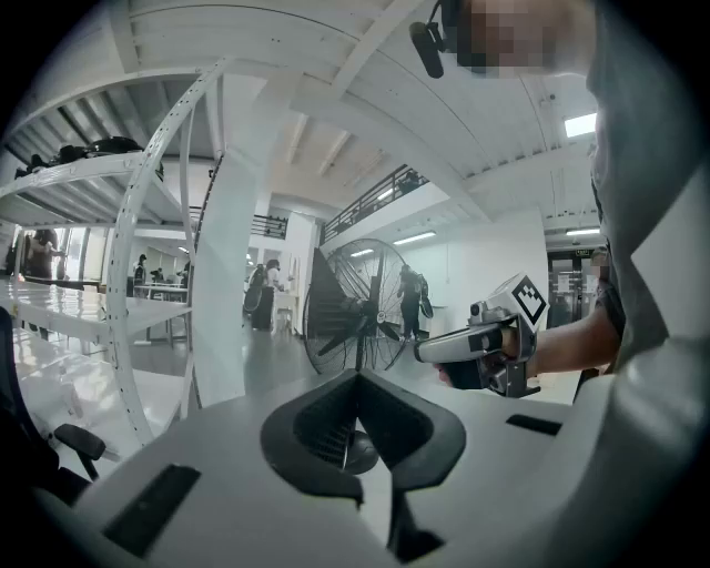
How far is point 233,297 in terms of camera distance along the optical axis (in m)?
0.67

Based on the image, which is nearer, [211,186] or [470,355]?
[470,355]

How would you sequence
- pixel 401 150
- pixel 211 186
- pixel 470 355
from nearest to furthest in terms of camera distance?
pixel 470 355 → pixel 211 186 → pixel 401 150

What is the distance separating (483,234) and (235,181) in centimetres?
355.6

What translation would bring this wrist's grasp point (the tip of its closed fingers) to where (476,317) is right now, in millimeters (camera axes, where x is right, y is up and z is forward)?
(177, 4, 109)

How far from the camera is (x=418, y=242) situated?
3745mm

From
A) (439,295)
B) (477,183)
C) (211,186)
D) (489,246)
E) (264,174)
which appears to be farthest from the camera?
(439,295)

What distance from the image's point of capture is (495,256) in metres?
2.39

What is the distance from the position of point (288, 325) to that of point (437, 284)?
10.184ft

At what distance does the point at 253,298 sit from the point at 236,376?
2.59 metres

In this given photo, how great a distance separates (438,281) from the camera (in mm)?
3274

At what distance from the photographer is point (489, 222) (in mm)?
2429

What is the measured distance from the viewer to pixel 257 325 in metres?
2.92

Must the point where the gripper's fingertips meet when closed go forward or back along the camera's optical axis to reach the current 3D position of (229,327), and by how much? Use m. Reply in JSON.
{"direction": "forward", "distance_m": 0.546}

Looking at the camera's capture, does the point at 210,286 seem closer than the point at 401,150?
Yes

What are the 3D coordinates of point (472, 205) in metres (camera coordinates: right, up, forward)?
(1.763, 1.195, 2.062)

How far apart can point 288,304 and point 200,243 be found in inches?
98.22

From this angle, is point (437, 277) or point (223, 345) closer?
point (223, 345)

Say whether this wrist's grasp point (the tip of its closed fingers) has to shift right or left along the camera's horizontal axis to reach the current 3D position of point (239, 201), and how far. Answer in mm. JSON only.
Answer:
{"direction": "left", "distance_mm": 560}

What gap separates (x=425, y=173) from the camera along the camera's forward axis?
5.394 feet

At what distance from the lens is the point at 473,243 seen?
2.73 meters

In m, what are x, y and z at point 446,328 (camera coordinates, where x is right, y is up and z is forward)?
(1.821, -0.861, 3.002)

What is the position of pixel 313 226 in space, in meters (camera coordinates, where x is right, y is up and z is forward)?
(-0.712, 1.024, 2.785)

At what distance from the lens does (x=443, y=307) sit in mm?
3126

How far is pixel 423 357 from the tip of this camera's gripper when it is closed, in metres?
0.11

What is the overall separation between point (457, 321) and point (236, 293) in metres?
3.37

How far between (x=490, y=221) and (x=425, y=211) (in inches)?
49.23
